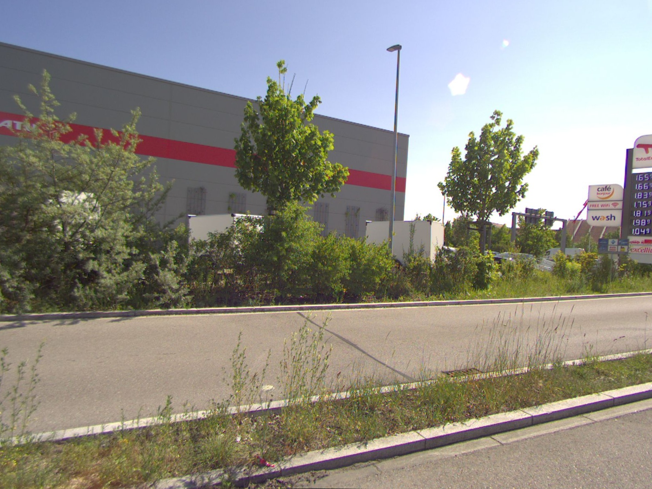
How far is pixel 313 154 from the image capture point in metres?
9.11

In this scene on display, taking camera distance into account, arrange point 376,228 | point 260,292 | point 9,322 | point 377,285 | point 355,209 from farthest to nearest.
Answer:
point 355,209
point 376,228
point 377,285
point 260,292
point 9,322

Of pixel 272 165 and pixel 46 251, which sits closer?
pixel 46 251

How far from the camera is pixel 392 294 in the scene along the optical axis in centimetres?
1015

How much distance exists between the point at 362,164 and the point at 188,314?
22724mm

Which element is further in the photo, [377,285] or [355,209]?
[355,209]

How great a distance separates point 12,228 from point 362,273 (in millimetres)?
6955

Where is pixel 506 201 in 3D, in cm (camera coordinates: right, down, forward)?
(570, -130, 1280)

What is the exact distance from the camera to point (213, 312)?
7133 millimetres

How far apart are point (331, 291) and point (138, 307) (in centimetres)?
406

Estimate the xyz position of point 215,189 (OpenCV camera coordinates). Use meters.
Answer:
(-6.48, -3.08, 23.37)

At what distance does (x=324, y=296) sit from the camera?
367 inches

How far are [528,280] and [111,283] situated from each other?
12.1m

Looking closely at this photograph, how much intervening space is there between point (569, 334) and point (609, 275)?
10.8 meters

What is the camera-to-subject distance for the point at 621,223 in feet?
59.3

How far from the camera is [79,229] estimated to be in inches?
292

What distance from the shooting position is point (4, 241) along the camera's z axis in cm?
792

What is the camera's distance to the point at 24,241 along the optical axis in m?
7.43

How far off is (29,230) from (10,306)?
1861 millimetres

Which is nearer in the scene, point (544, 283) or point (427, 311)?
point (427, 311)

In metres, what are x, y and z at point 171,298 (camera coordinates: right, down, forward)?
(-2.89, 0.98, 7.47)

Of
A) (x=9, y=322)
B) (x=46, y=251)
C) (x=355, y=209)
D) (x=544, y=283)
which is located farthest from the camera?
(x=355, y=209)

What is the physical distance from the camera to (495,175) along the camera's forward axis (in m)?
12.5
